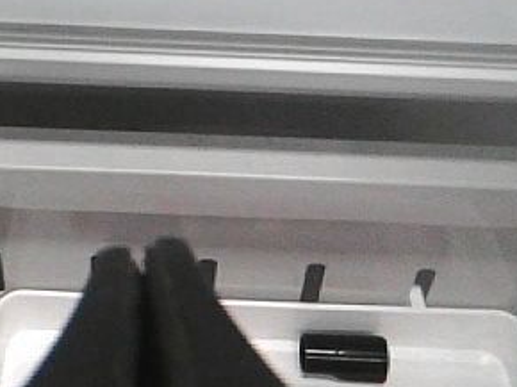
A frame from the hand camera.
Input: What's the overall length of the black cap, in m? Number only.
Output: 0.03
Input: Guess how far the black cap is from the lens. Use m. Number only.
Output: 0.32
